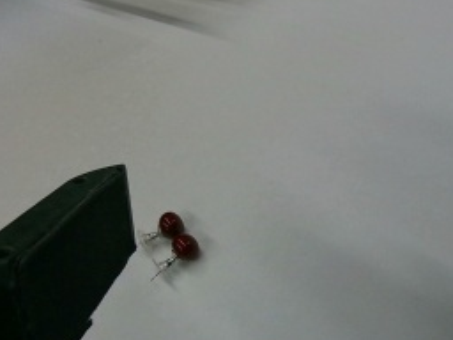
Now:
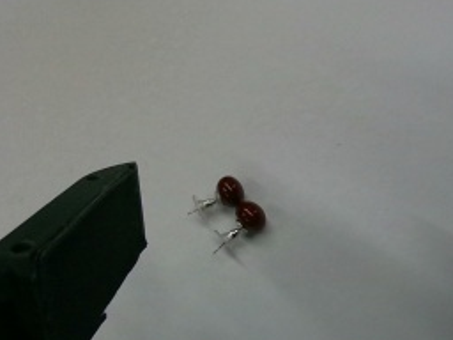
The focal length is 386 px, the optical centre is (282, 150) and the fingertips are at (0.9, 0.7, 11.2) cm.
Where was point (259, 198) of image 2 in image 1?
[197, 230]
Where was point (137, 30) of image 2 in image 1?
[114, 87]
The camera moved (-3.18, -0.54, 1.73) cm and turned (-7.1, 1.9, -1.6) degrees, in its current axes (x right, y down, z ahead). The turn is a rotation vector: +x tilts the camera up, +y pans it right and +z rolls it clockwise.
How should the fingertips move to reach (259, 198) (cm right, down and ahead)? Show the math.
Same point in image 1: (197, 230)
Lens distortion: small
Corrected for the turn = (197, 230) rotated by (7.1, -1.9, 1.6) degrees = (184, 179)
Parallax in x = 184 - 259 = -75 px
Pixels from centre = 184 - 282 = -98 px
Depth = (focal length * move right - pixels from centre * move ahead) / parallax = (386 * (-3.18) - (-98) * 1.73) / (-75) = (-1227.48 - (-169.54)) / (-75) = -1057.94 / (-75) = 14.1 cm
Right of the camera = (x - centre x) * depth / focal length = (259 - 282) * 14.1 / 386 = -0.8 cm
Down from the camera = (y - centre y) * depth / focal length = (198 - 150) * 14.1 / 386 = 1.8 cm
Offset = (right, down, depth) - fingertips = (-0.8, 1.8, 14.1) - (0.9, 0.7, 11.2) = (-1.7, 1.1, 2.9) cm
Would closing now pinch that exact spot? no
